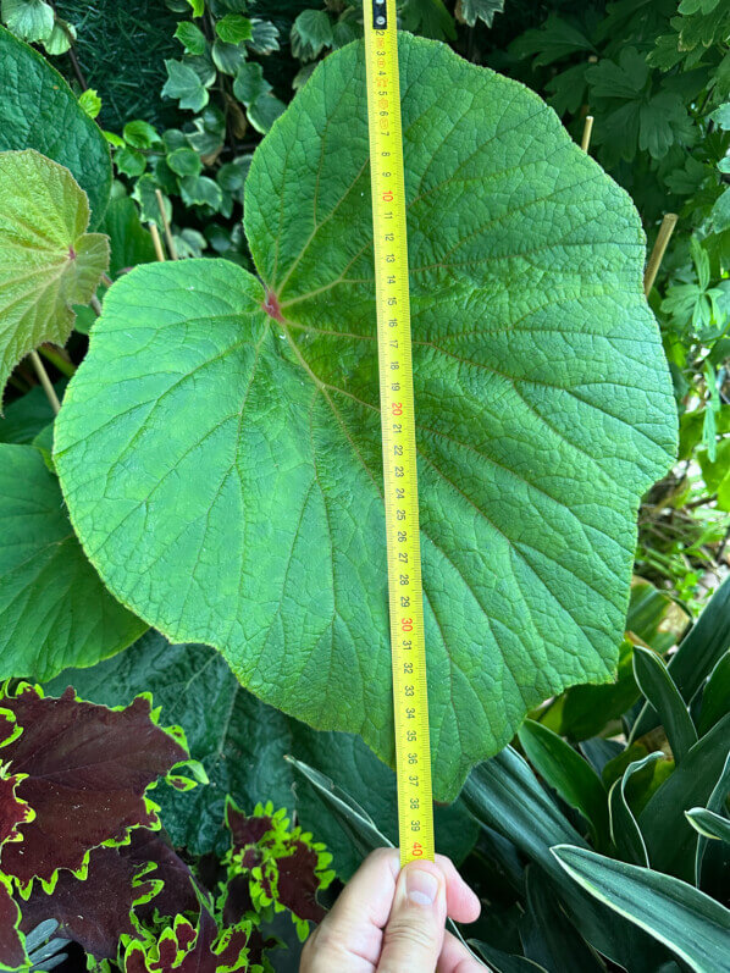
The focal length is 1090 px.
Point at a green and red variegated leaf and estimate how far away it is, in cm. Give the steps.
Location: (94, 902)
Endpoints: (23, 930), (160, 883)
Apparent size = √((160 − 23)² + (930 − 883)²) = 145 px
Physical size ≈ 7.1 cm
Distance = focal length × physical size ÷ apparent size = 1090 × 7.1 ÷ 145 = 53.4 cm
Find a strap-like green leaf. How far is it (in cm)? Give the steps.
Location: (568, 775)
Endpoints: (525, 720), (607, 842)
Apparent size = √((607 − 525)² + (842 − 720)²) = 147 px
Physical size ≈ 8.2 cm
Distance = focal length × physical size ÷ apparent size = 1090 × 8.2 ÷ 147 = 60.8 cm
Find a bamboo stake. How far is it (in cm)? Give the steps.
Location: (658, 250)
Endpoints: (645, 293), (672, 213)
Apparent size = √((672 − 645)² + (293 − 213)²) = 84 px
Physical size ≈ 5.0 cm
Distance = focal length × physical size ÷ apparent size = 1090 × 5.0 ÷ 84 = 64.9 cm
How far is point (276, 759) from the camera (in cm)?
67.0
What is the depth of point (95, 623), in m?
0.581
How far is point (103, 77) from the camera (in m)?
0.729
